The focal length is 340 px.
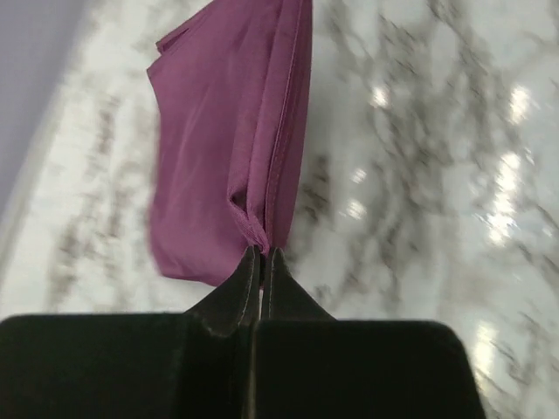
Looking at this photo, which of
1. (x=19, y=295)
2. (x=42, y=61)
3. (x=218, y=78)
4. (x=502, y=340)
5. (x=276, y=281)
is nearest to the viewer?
(x=276, y=281)

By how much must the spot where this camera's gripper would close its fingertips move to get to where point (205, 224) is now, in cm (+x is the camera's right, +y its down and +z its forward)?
(-5.6, -1.0, 13.1)

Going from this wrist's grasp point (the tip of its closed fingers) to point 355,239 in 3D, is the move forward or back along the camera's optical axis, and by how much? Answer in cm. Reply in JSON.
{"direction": "forward", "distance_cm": 15.0}

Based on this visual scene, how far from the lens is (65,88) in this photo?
40.8cm

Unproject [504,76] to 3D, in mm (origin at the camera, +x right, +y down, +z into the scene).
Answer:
(196, -121, 297)

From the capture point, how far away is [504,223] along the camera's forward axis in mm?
275

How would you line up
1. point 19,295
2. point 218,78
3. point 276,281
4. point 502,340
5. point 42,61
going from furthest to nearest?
point 42,61, point 19,295, point 218,78, point 502,340, point 276,281

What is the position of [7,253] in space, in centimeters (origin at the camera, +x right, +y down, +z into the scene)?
(-30.8, 4.5, 38.0)

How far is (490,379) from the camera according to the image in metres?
0.257

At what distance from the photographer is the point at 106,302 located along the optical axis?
341mm

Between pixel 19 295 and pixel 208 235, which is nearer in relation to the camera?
pixel 208 235

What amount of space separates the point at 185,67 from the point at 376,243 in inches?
9.72

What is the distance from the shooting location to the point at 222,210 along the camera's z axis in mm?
278

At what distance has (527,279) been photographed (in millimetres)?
264

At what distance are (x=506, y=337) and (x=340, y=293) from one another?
0.129 m

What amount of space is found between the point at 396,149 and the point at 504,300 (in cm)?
15.0

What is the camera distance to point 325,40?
0.343 m

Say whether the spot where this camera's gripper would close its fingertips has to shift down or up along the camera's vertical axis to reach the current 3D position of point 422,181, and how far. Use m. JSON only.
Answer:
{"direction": "up", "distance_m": 0.047}

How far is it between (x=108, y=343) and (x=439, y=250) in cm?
29.1

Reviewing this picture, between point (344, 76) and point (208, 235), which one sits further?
point (344, 76)

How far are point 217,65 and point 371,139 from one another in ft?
0.522

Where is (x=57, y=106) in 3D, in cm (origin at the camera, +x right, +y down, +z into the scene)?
(-27.0, -12.8, 40.6)

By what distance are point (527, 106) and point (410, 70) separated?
10.4 cm

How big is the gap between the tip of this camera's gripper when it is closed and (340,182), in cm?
17.9

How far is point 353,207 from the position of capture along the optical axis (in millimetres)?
305

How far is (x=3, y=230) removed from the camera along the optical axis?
38.2 cm

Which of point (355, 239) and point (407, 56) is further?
point (407, 56)
